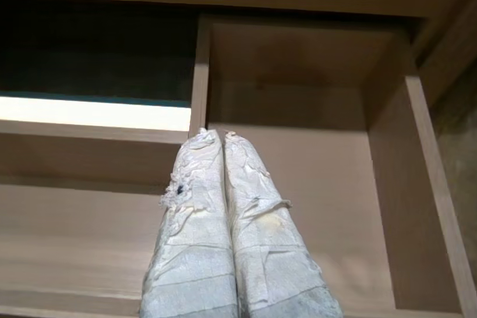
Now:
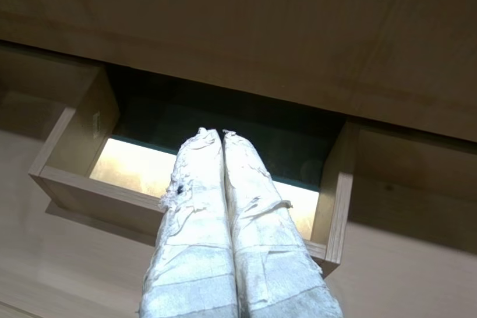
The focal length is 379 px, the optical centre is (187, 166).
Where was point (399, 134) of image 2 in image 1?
[249, 21]
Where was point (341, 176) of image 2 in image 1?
[196, 70]
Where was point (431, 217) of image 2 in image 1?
[300, 106]
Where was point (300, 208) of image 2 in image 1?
[180, 123]
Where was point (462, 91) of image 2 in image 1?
out of view
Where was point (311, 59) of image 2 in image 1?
out of view
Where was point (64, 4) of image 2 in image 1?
out of view
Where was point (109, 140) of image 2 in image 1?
out of view
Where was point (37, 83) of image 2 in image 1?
out of view
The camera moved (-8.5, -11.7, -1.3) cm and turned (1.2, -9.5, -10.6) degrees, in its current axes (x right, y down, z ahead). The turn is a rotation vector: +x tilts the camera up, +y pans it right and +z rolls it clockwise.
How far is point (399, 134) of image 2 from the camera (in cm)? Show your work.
Same point in image 1: (249, 21)
Lens distortion: small
Corrected for the turn = (249, 21) rotated by (-1.2, 9.5, 10.6) degrees = (341, 44)
Shift in y = 44 - 134 = -90 px
Pixels from centre = 44 - 166 = -122 px
Depth = (focal length × move down - pixels from centre × move ahead) / shift = (379 × (-11.7) - (-122) × (-1.3)) / (-90) = (-4434.3 - 158.6) / (-90) = -4592.9 / (-90) = 51.0 cm
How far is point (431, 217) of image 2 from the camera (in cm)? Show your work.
Same point in image 1: (300, 106)
Lens distortion: small
Corrected for the turn = (300, 106) rotated by (-1.2, 9.5, 10.6) degrees = (381, 140)
Shift in y = 140 - 217 = -77 px
Pixels from centre = 140 - 166 = -26 px
Depth = (focal length × move down - pixels from centre × move ahead) / shift = (379 × (-11.7) - (-26) × (-1.3)) / (-77) = (-4434.3 - 33.8) / (-77) = -4468.1 / (-77) = 58.0 cm
